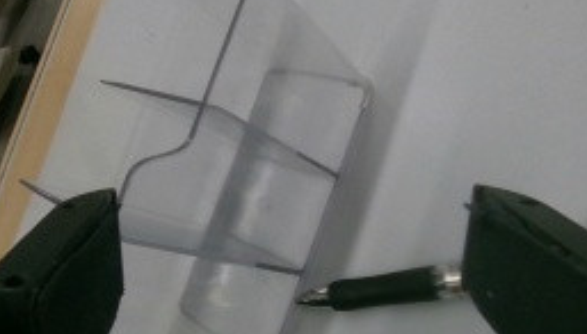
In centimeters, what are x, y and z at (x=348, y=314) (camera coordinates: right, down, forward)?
(2.1, 5.6, 19.0)

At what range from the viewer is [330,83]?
193mm

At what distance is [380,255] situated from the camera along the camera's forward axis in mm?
190

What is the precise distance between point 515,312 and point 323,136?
0.127 metres

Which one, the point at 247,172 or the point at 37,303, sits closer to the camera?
the point at 37,303

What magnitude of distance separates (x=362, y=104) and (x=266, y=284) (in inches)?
3.39

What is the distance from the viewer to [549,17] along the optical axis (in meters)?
0.182

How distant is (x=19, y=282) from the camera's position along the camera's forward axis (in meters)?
0.065

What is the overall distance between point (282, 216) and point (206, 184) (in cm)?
5.6

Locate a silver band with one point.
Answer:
[451, 280]

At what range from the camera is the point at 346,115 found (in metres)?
0.213

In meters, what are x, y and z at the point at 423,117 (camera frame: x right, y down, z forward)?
(0.049, -0.018, 0.195)

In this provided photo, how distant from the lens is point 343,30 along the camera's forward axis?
0.225m

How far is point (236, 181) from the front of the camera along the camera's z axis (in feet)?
0.528

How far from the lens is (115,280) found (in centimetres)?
9.3

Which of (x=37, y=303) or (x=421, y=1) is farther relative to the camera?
(x=421, y=1)

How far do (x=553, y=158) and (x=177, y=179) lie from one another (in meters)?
0.121

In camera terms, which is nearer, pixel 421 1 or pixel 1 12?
pixel 421 1
